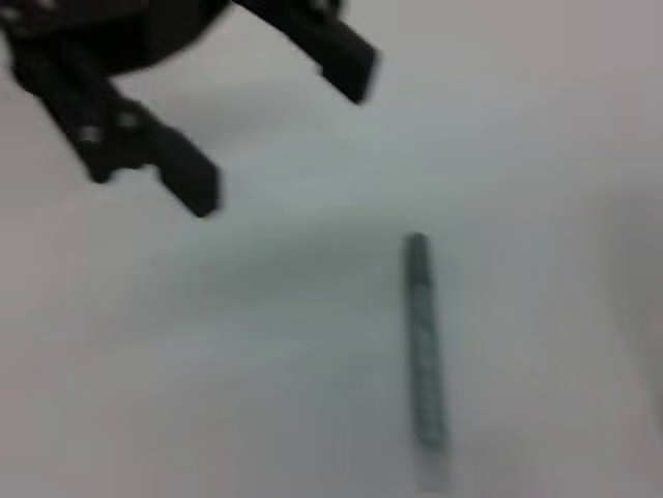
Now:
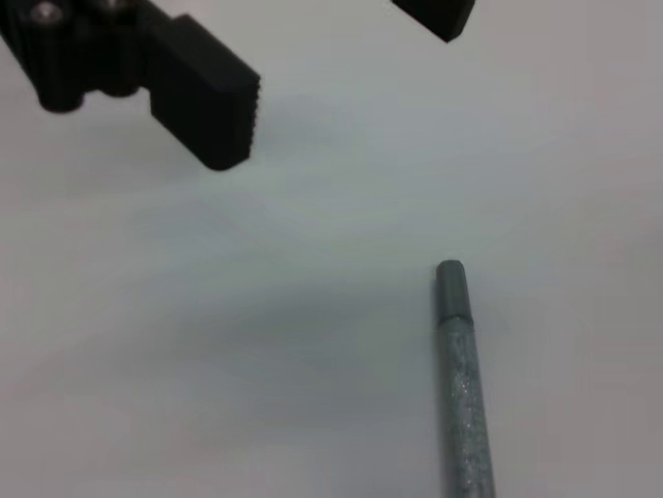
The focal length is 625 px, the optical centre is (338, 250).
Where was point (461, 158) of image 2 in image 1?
[437, 144]
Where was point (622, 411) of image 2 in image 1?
[548, 356]
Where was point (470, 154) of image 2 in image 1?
[445, 140]
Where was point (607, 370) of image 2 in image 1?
[541, 325]
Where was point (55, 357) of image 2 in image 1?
[116, 328]
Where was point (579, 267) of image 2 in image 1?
[528, 239]
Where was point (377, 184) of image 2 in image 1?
[365, 172]
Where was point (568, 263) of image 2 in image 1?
[519, 236]
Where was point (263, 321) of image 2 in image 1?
[273, 294]
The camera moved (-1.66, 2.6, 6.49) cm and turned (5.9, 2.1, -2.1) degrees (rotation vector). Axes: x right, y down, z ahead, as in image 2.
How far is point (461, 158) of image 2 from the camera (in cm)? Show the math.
Same point in image 1: (437, 144)
Lens distortion: small
With the camera's turn undone = (437, 144) rotated by (-5.9, -2.1, 2.1) degrees = (415, 213)
Disparity in y = 213 - 158 = 55 px
Pixels from centre = 213 - 250 = -37 px
Depth = (focal length · move down - pixels from centre · move ahead) / disparity = (625 · 2.6 - (-37) · 6.49) / 55 = (1625 - (-240.13)) / 55 = 1865.13 / 55 = 33.9 cm
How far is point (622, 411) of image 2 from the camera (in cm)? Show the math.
Same point in image 1: (548, 356)
Lens distortion: small
With the camera's turn undone = (548, 356) rotated by (-5.9, -2.1, 2.1) degrees = (522, 429)
Disparity in x = 522 - 622 = -100 px
Pixels from centre = 522 - 338 = 184 px
Depth = (focal length · move right - pixels from centre · move ahead) / disparity = (625 · (-1.66) - 184 · 6.49) / (-100) = (-1037.5 - 1194.16) / (-100) = -2231.66 / (-100) = 22.3 cm
